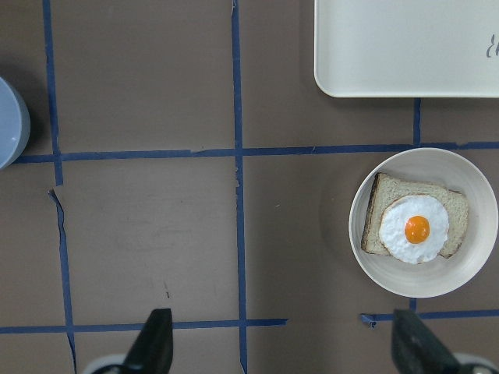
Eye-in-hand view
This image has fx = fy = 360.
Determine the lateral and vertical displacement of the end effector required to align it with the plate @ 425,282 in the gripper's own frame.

Move 22.1 centimeters right and 10.8 centimeters down.

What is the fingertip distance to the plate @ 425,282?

That's about 40.6 centimeters.

